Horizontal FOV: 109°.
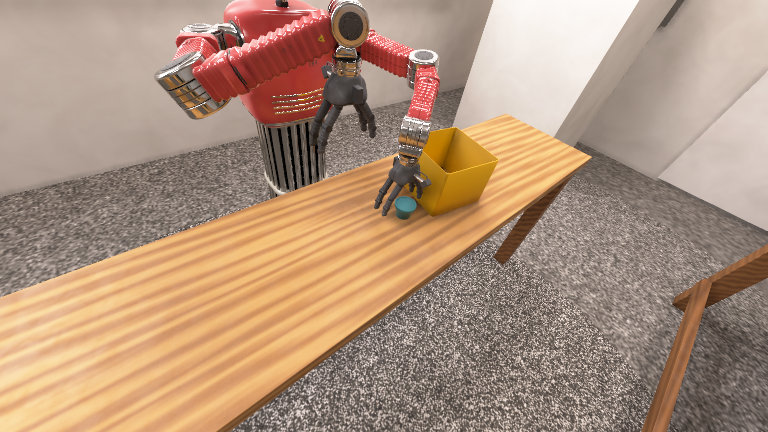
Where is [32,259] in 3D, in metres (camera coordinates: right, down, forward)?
(-1.889, 0.234, 1.499)

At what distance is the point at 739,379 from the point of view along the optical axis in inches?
60.75

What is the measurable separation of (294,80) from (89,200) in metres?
1.881

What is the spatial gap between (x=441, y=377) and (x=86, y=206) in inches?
93.74

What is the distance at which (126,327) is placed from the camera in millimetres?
577

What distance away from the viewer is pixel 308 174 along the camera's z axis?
1255 millimetres

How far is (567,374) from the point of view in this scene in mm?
1441

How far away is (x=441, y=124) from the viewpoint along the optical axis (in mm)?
3238

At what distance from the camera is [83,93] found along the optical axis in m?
1.706

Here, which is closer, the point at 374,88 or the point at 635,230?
the point at 635,230

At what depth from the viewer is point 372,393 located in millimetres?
1270

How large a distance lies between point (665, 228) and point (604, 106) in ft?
4.812

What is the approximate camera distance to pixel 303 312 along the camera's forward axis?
0.646 meters

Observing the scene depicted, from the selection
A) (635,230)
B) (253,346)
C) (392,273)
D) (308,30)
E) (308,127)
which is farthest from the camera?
(635,230)

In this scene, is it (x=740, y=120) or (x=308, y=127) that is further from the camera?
(x=740, y=120)

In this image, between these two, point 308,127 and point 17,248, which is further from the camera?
point 17,248

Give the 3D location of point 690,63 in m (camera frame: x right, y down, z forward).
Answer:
(2.735, -1.361, 2.490)

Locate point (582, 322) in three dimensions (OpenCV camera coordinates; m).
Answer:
(1.185, 0.636, 1.665)

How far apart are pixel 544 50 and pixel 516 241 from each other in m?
1.594

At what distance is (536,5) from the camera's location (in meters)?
2.123

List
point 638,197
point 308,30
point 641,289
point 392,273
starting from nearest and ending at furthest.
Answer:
point 308,30
point 392,273
point 641,289
point 638,197

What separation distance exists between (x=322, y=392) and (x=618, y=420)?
140.1 cm

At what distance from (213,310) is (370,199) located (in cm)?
53.7
